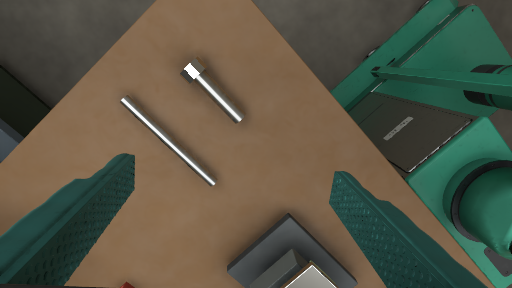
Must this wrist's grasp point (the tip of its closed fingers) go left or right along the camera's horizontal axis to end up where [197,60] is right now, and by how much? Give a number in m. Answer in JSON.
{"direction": "left", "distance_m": 0.066}

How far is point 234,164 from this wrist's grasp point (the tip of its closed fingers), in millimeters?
287

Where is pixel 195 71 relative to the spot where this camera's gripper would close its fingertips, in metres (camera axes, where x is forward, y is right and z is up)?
(0.212, -0.068, 0.120)

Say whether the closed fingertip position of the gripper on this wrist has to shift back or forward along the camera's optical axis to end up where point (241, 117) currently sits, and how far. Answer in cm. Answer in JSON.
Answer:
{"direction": "forward", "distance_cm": 24.7}

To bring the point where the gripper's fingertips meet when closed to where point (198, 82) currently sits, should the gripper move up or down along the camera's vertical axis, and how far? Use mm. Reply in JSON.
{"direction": "up", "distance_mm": 109}

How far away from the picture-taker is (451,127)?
680mm

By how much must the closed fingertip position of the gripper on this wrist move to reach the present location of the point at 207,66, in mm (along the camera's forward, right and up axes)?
(245, -57, 135)

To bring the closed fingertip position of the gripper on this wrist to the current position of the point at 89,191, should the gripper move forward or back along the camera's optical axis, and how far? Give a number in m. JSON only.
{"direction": "back", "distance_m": 0.066}

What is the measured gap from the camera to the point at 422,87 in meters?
1.18

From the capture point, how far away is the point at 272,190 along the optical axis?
20.07 inches

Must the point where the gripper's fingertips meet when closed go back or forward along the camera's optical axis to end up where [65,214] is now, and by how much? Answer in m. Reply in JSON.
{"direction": "back", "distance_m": 0.087}

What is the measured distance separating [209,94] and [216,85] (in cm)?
1.6

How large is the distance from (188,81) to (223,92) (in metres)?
0.05

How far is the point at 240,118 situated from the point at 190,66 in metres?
0.10

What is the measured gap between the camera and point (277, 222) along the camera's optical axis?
0.51 m

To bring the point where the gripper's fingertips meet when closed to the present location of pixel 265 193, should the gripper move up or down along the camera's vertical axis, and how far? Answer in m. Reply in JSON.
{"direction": "down", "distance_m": 0.057}

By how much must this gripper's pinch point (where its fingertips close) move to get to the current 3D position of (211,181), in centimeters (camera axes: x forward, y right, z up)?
(27.4, -5.5, -3.4)

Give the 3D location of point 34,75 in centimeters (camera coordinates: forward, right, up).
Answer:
(126.2, -89.0, 27.5)

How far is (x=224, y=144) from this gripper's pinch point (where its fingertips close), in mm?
280

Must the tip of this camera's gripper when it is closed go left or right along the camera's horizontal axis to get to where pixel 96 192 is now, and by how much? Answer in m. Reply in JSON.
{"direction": "left", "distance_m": 0.058}
